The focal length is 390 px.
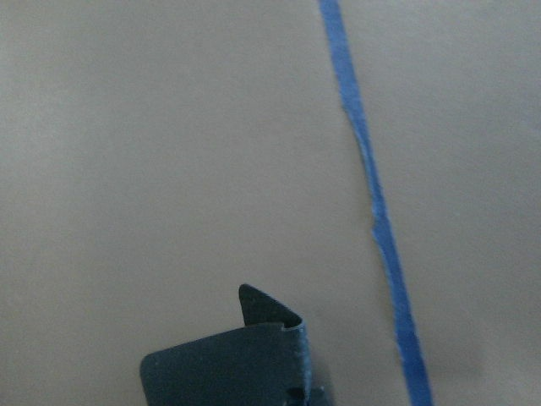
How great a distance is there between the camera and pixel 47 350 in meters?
0.248

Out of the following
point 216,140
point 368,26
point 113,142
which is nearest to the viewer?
point 368,26

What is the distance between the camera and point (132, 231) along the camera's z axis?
0.234 metres

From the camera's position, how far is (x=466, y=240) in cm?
17.6

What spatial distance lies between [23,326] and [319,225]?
8.21 inches

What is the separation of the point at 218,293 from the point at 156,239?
50mm

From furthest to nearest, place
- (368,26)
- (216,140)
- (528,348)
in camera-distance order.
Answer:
1. (216,140)
2. (368,26)
3. (528,348)

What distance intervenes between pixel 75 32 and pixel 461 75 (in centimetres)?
24.2

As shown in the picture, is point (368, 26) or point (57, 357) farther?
point (57, 357)

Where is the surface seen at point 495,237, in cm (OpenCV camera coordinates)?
(9.9, 1.6, 17.3)

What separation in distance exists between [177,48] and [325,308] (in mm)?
171

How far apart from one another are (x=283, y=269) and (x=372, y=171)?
67mm

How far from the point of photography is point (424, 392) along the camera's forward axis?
0.177 metres

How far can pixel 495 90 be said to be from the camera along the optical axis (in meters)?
0.178

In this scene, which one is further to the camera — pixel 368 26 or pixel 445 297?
pixel 368 26

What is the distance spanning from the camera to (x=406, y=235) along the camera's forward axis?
0.605 feet

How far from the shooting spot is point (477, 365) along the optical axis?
0.561 feet

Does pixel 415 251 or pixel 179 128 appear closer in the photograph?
pixel 415 251

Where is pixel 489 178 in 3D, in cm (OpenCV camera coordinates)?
(9.8, -1.1, 17.6)

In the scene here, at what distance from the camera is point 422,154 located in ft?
0.608

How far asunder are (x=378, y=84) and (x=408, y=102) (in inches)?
0.70

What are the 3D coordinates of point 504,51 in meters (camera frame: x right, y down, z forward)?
(0.107, -0.069, 0.179)

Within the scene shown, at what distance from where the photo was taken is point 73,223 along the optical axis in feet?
0.820
